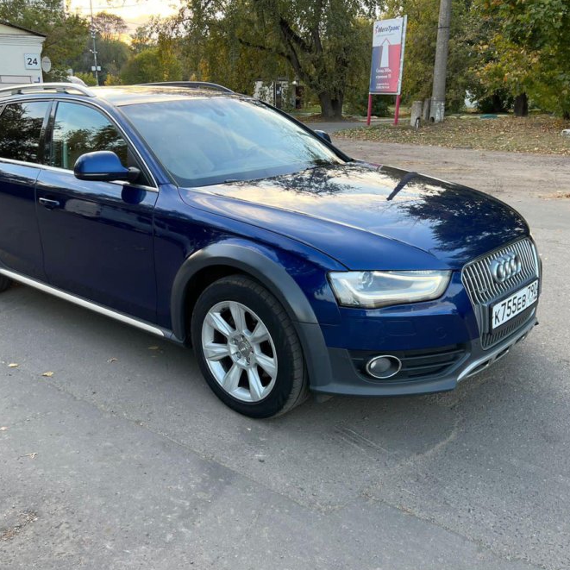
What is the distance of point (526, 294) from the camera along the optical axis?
3349mm

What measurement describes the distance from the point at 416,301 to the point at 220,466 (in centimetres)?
120

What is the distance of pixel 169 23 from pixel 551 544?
30.3 metres

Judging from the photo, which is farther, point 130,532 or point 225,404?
point 225,404

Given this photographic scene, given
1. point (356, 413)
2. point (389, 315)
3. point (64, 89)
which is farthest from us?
point (64, 89)

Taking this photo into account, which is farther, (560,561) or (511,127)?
(511,127)

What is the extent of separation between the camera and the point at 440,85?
20.6 m

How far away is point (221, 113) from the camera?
425 centimetres

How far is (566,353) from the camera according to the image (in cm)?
399

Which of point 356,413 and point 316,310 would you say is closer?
point 316,310

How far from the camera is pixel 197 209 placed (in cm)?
333

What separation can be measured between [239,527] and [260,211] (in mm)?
1515

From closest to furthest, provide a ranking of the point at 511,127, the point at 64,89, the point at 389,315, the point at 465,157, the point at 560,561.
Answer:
the point at 560,561
the point at 389,315
the point at 64,89
the point at 465,157
the point at 511,127

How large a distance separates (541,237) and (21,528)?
6.06 metres

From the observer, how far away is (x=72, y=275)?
13.6 ft

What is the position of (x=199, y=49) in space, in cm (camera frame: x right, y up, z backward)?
(-387, 1067, -2847)

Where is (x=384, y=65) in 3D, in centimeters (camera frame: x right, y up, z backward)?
(332, 733, -2107)

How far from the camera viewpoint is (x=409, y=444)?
3099mm

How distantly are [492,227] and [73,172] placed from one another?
2.53 meters

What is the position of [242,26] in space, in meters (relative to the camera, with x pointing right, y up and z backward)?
(-1.85, 11.33, -27.54)

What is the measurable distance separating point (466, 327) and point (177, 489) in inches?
59.3

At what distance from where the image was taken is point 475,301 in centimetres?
294

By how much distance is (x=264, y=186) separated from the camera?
360 cm
